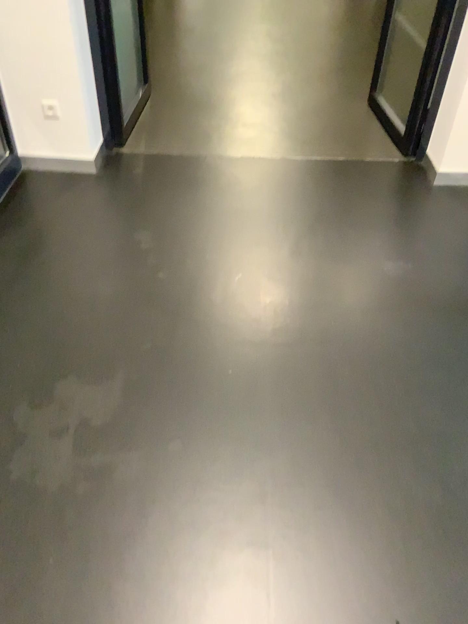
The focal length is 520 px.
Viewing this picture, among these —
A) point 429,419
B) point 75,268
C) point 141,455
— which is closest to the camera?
point 141,455

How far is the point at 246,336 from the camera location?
1998 mm

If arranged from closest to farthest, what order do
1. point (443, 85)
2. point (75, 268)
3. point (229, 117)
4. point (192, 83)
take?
point (75, 268)
point (443, 85)
point (229, 117)
point (192, 83)

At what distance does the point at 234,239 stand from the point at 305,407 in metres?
1.02

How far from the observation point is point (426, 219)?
8.75 ft

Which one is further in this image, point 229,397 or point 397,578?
point 229,397

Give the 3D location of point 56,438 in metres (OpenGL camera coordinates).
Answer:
(-0.56, -0.40, -1.62)

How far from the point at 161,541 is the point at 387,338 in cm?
112

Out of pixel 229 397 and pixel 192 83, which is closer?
pixel 229 397

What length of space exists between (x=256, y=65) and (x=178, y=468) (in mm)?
3810

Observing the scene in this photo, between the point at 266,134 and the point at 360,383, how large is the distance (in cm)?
217

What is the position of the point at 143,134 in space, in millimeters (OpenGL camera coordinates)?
(-603, 1165, -3426)

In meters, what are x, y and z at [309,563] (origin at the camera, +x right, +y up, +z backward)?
(0.20, -0.67, -1.37)

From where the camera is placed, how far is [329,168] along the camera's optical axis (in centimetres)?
309

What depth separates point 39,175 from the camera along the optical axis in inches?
113

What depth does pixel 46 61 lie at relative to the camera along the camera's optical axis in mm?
2568

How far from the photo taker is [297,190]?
9.41 ft

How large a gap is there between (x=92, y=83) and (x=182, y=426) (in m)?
1.98

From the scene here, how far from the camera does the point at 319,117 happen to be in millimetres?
3680

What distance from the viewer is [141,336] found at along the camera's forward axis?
198cm

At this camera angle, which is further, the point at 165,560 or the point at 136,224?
the point at 136,224

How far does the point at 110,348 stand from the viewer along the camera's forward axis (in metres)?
1.92

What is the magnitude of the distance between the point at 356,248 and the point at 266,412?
1.06 metres
